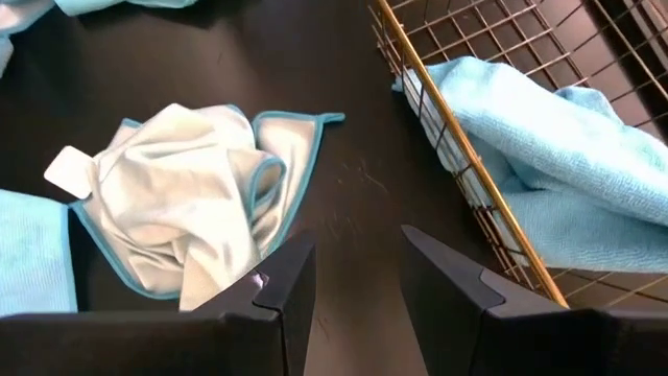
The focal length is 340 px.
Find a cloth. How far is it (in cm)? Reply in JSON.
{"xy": [198, 177], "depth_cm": 24.9}
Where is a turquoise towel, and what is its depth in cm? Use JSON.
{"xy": [36, 261], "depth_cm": 26.3}
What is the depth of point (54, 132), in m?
0.314
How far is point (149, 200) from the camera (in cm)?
25.6
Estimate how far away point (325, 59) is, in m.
0.319
